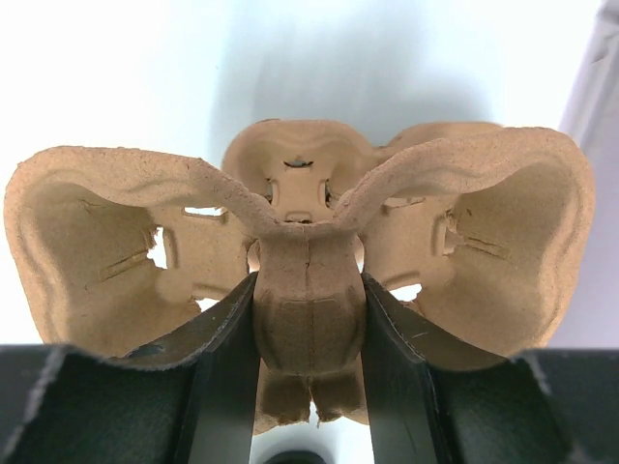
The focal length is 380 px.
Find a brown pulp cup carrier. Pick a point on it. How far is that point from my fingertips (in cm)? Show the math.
Where the fingertips would meet: pixel (310, 277), depth ≈ 14.9 cm
Brown pulp cup carrier: pixel (474, 212), depth ≈ 15.7 cm
Ahead = object depth − fingertip depth = 15.7 − 14.9 = 0.8 cm
Right of the fingertips ≈ 6.8 cm
Down from the fingertips ≈ -2.6 cm
Total distance = √(ahead² + right² + down²) = √(0.8² + 6.8² + (-2.6)²) = 7.3 cm
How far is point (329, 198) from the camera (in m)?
0.30
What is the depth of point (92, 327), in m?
0.14
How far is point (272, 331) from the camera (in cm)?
11.0
